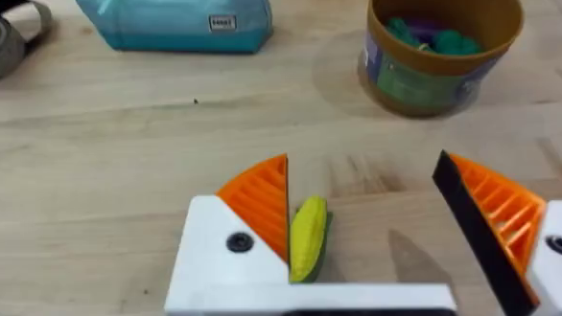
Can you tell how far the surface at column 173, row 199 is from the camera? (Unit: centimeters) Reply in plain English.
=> Relative to the camera, the surface at column 173, row 199 sits at a depth of 33 centimeters.
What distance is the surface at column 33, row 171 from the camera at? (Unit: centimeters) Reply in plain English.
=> Measured from the camera, the surface at column 33, row 171 is 33 centimeters away.
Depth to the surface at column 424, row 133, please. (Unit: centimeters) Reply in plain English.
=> From where the picture was taken, the surface at column 424, row 133 is about 32 centimeters away.
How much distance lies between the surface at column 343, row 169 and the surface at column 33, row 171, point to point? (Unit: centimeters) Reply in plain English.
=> The segment joining the surface at column 343, row 169 and the surface at column 33, row 171 has a length of 30 centimeters.
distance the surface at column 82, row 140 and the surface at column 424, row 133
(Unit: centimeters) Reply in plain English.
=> The real-world distance between the surface at column 82, row 140 and the surface at column 424, row 133 is approximately 31 centimeters.
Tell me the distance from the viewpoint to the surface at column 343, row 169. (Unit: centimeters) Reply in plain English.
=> The distance from the camera to the surface at column 343, row 169 is 32 centimeters.
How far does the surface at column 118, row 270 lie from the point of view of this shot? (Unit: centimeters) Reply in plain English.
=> The camera sees the surface at column 118, row 270 at a depth of 32 centimeters.
